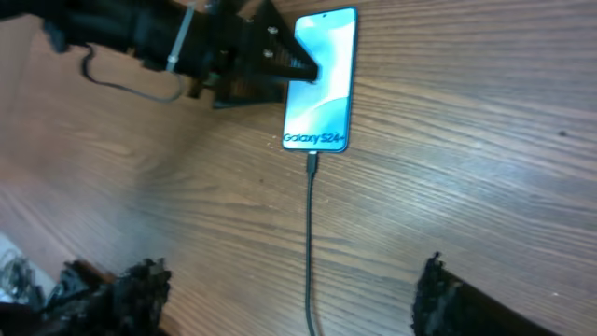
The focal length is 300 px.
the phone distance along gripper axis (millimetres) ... 255
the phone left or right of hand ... right
